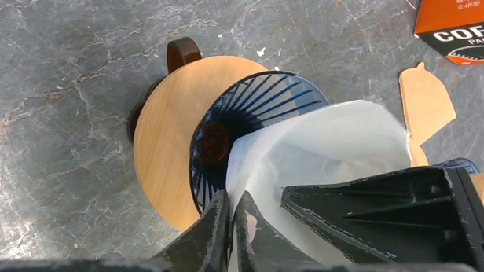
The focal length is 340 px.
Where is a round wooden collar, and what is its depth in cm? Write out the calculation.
Position in the image: (188, 91)
Edges: (152, 204), (219, 55)
Size in pixels = sqrt((219 - 152)**2 + (204 - 55)**2) = 163 px
Real size ~ 10.0 cm
Depth = focal length * real size / size in pixels = 340 * 10.0 / 163 = 20.9 cm
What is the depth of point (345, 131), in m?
0.17
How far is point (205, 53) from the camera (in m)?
0.30
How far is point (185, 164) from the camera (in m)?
0.21
